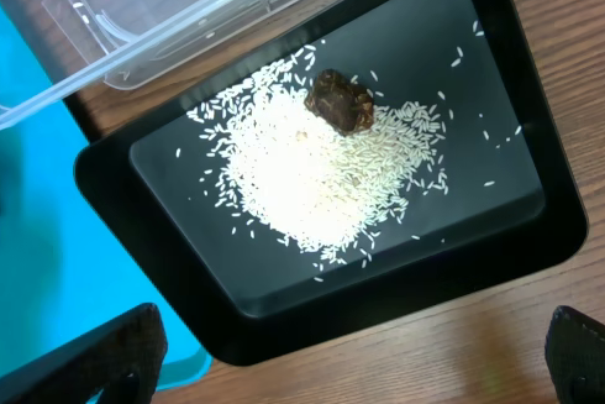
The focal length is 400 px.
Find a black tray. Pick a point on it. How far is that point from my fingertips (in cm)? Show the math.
Where the fingertips would meet: at (352, 327), depth: about 9.5 cm
Black tray: at (511, 226), depth: about 27.4 cm
Forward = object depth - fingertip depth = 27.4 - 9.5 = 17.9 cm
Right of the fingertips: about 10.9 cm
Down from the fingertips: about -0.3 cm
Straight-line distance = sqrt(forward^2 + right^2 + down^2) = sqrt(17.9^2 + 10.9^2 + (-0.3)^2) = 21.0 cm
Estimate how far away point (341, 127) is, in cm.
23.7
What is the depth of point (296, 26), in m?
0.23
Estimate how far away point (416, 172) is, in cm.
26.5
